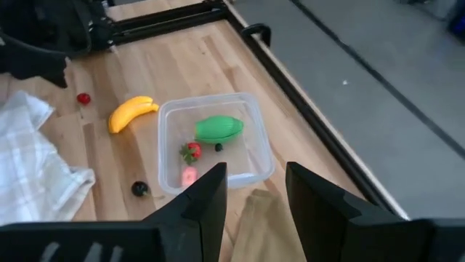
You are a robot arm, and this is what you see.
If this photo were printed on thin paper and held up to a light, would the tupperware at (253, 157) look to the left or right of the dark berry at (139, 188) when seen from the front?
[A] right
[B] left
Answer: A
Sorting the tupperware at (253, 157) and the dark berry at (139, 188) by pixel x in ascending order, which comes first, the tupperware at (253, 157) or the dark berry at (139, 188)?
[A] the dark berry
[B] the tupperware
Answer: A
